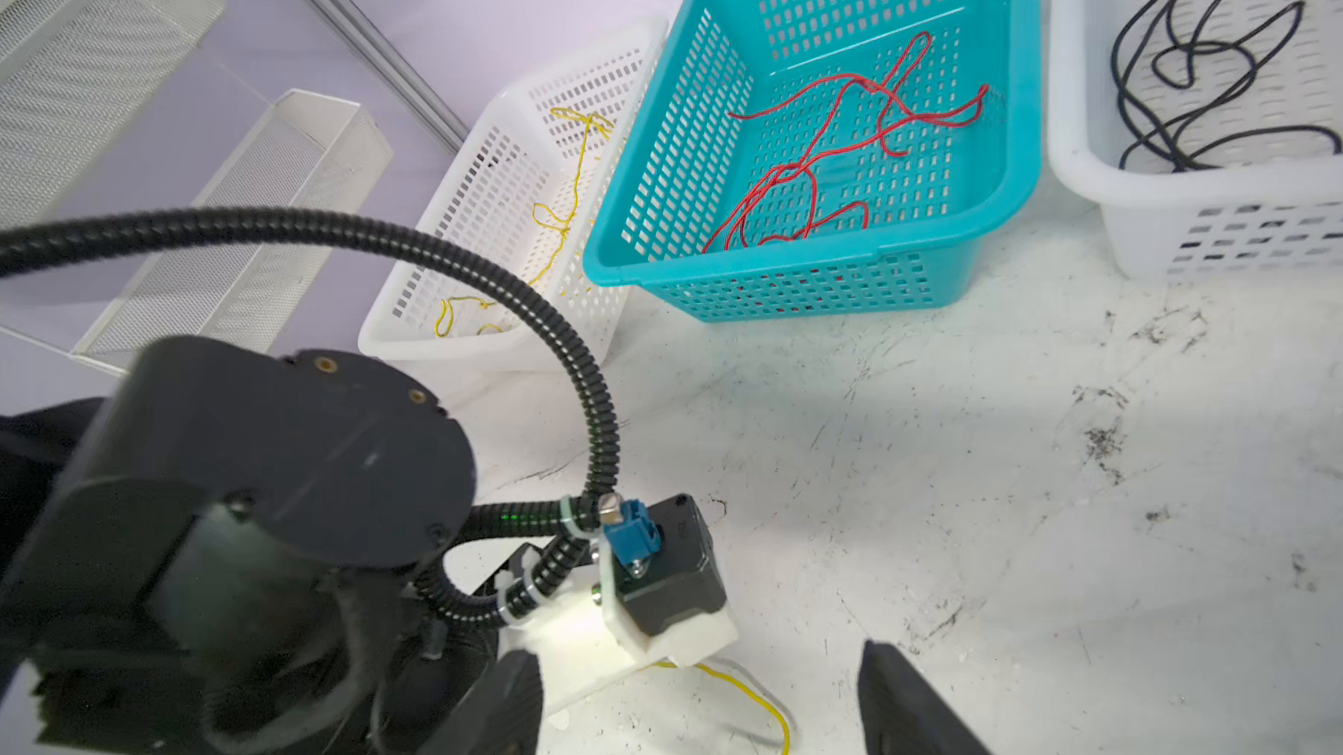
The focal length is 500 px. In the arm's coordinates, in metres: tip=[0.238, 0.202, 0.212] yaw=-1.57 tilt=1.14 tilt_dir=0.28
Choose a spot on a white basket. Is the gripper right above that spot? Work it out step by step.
White basket: at (1264, 227)
Where the gripper would land: (899, 714)
Error right in the image ≈ 0.187 m
Error up in the image ≈ 0.148 m
Image right, in the arm's axes = (cos(yaw), sin(yaw)) = (cos(-1.57), sin(-1.57)) = (0.001, -1.000)
Image up, in the arm's axes = (-sin(yaw), cos(yaw)) = (1.000, 0.001)
Move = error right × image right + error up × image up = 0.187 × (0.001, -1.000) + 0.148 × (1.000, 0.001) = (0.148, -0.187) m
Goal = tip + move = (0.238, 0.202) + (0.148, -0.187) = (0.386, 0.015) m
Distance to move = √(0.148² + (-0.187)²) = 0.238 m
Lined up (within 0.02 m)? 0.238 ≥ 0.02, so no
